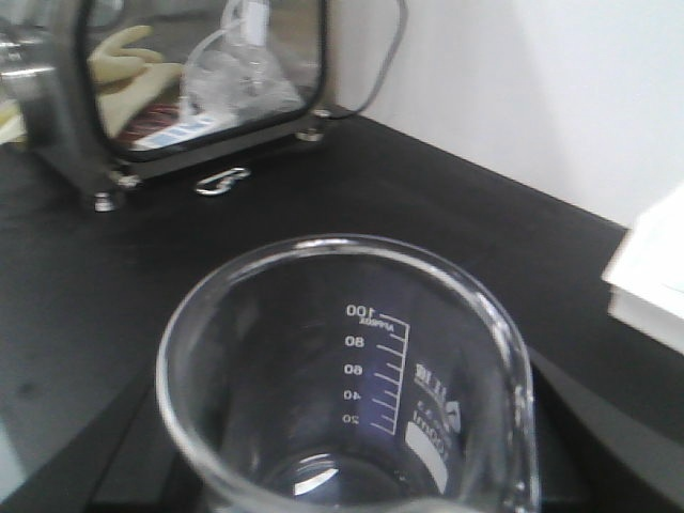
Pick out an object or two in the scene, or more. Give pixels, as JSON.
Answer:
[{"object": "beaker", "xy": [353, 395]}]

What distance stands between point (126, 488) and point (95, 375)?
48.3 cm

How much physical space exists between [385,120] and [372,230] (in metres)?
0.401

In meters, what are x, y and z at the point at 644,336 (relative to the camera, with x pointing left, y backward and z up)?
(-0.330, -0.581, -0.104)

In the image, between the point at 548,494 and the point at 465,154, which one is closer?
the point at 548,494

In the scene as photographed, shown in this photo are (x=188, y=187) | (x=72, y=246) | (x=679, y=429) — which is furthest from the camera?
(x=188, y=187)

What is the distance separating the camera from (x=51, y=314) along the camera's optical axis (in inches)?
22.21

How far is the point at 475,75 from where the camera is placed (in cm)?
86.3

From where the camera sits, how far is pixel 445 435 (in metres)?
0.115

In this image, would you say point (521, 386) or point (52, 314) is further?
point (52, 314)

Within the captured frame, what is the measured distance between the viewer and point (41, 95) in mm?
665

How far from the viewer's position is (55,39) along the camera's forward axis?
0.584 m

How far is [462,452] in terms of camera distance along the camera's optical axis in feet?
0.349

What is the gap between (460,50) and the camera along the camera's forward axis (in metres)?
0.867

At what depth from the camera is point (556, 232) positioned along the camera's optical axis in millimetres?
750

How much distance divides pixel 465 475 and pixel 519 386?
0.022 meters

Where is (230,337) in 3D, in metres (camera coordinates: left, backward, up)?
(0.023, -0.109, -0.020)

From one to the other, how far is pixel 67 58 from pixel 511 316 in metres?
0.578
